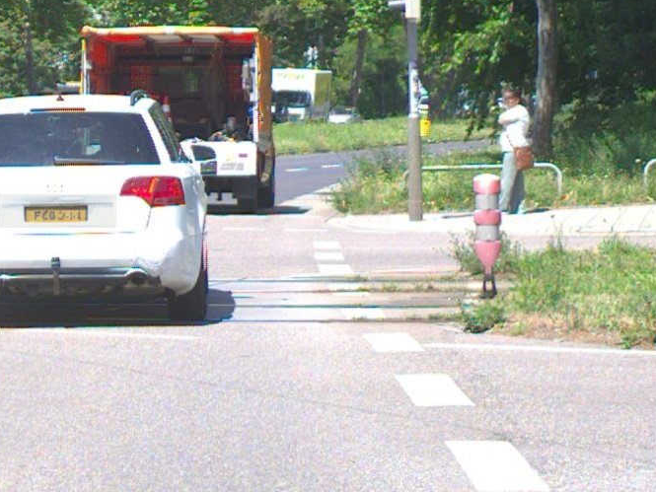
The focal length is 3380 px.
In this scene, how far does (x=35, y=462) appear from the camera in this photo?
12.9 m

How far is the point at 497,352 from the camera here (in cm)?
1791

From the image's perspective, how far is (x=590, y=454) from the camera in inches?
517

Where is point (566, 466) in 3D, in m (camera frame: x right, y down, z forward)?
(0.89, 0.82, 12.79)

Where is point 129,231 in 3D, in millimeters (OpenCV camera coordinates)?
(-1151, -84, 19601)

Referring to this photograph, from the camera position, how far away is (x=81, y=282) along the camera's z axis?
1955 cm

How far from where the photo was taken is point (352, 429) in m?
14.0

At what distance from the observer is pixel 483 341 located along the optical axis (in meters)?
18.9

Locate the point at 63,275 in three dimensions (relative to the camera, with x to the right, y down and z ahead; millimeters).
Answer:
(-1528, 170, 19519)

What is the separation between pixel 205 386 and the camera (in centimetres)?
1615

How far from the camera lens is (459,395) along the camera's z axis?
15.4 meters

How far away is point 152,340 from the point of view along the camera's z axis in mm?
19066
